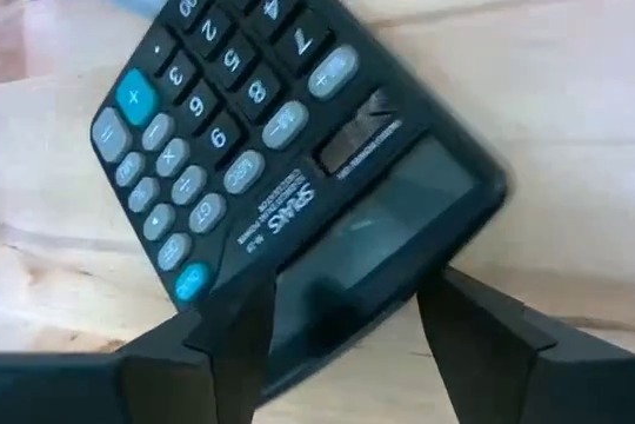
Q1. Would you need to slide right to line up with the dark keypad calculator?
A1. no

